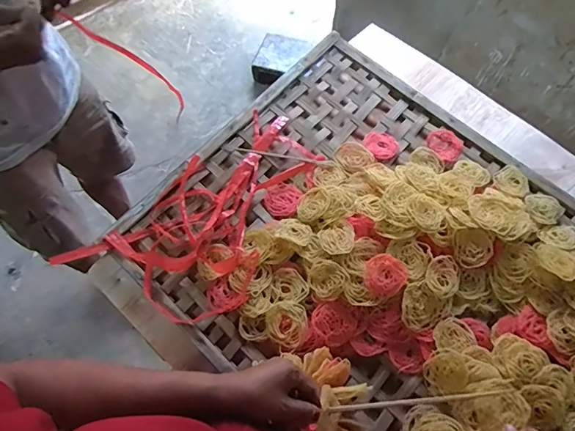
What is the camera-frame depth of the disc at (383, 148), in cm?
83.8
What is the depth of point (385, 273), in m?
0.679
